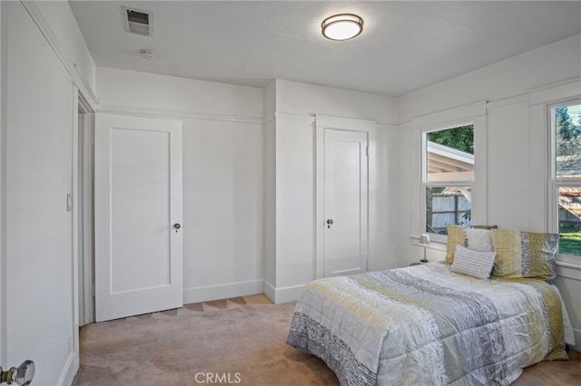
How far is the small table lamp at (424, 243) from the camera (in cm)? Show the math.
Edges: (424, 233), (424, 262)
Physical size ≈ 34.8 cm
Size in pixels = 262 - 233 = 29 px
Focal length ≈ 310 px
Distance = focal length · physical size / size in pixels = 310 · 34.8 / 29 = 372.0 cm
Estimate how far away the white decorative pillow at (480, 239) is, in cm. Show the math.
Edges: (465, 239), (492, 239)
Physical size ≈ 26.0 cm
Size in pixels = 492 - 465 = 27 px
Distance = focal length · physical size / size in pixels = 310 · 26.0 / 27 = 298.5 cm
